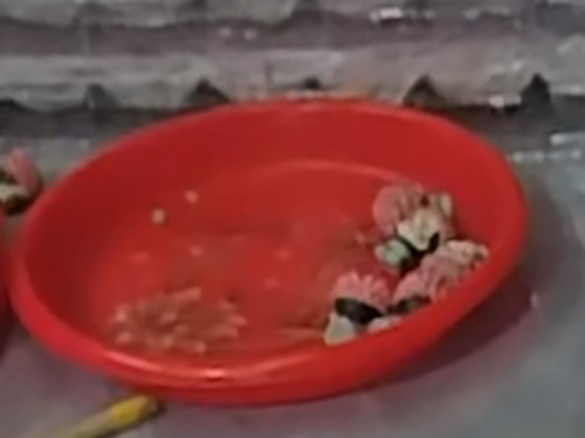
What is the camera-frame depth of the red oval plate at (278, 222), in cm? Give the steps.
Edges: (9, 254), (525, 251)
Physical size across the line of sight: about 18.6 cm
Size in the image = sqrt((525 - 9)^2 + (254 - 251)^2) = 516 px
Focal length: about 1600 px
Distance from the camera = focal length * physical size / size in the image = 1600 * 18.6 / 516 = 57.7 cm
